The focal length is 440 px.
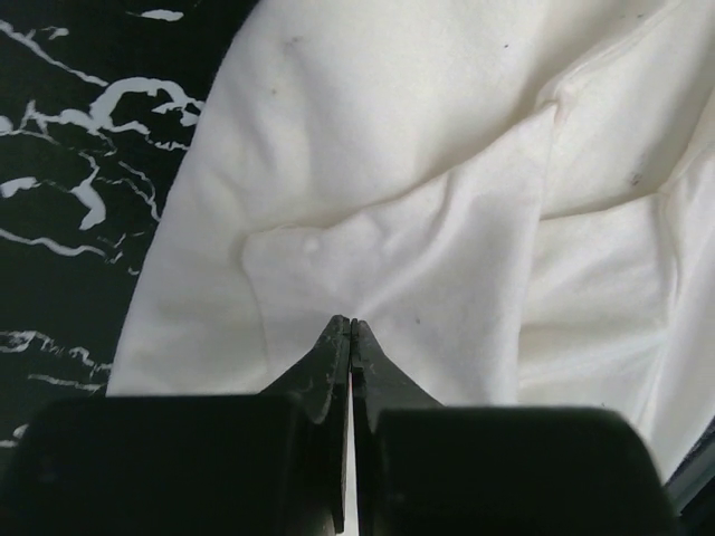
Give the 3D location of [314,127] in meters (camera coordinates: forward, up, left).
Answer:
(0.118, 0.039, 0.012)

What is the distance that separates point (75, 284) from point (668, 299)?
210 millimetres

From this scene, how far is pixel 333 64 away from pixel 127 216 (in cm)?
8.4

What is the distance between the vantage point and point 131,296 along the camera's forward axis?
0.506 feet

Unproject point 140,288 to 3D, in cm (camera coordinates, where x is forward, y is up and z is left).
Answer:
(14.3, -0.5, 7.2)

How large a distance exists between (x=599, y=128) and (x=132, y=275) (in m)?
0.163

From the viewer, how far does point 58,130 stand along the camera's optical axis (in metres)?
0.126

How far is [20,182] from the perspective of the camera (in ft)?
0.433

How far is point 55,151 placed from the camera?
12.9 centimetres

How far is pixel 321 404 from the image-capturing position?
7.7cm

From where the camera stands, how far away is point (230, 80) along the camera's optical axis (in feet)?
0.371

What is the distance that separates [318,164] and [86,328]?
10.8cm

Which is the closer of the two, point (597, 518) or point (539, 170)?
point (597, 518)

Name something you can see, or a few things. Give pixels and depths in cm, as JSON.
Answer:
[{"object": "cream cloth", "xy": [447, 146], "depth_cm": 12.7}]

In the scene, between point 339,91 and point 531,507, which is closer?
point 531,507

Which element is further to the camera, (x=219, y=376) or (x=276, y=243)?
(x=219, y=376)

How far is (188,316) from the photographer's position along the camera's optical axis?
0.488 ft

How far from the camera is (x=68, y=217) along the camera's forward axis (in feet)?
0.455
